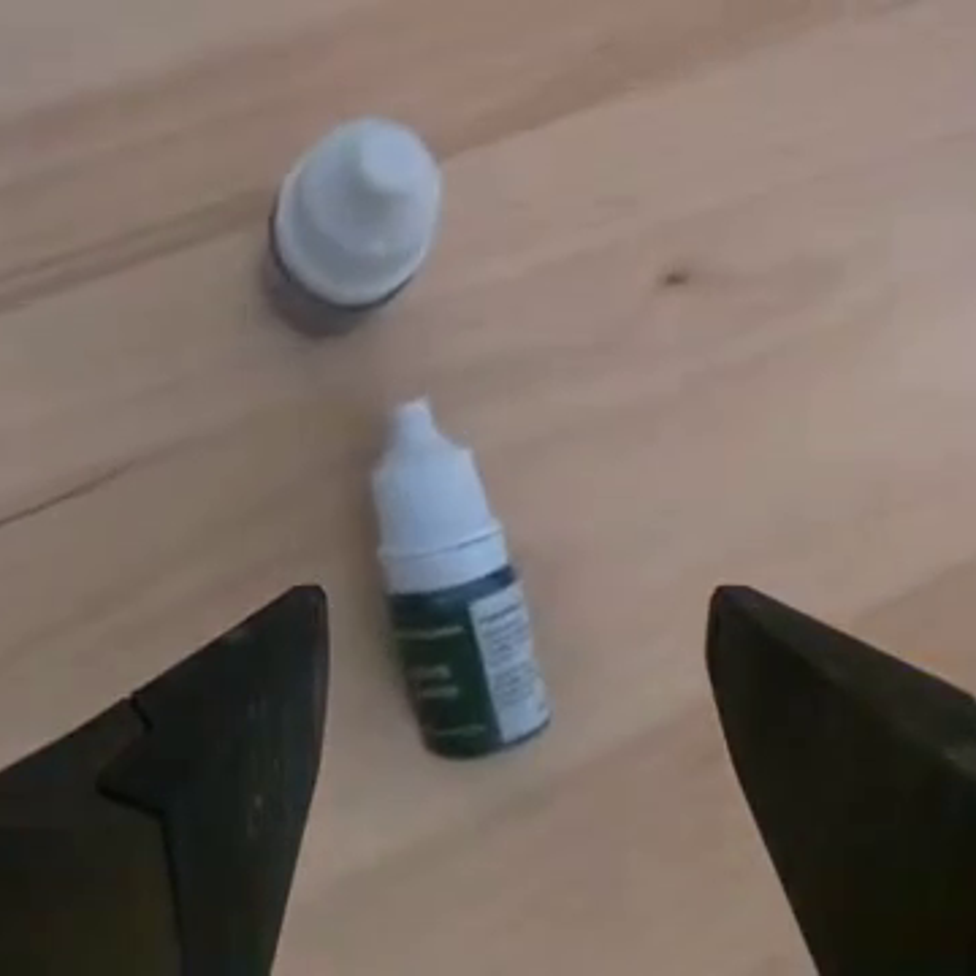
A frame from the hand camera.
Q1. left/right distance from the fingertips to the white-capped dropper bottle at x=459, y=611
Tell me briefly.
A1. Looks like 0.5 centimeters left.

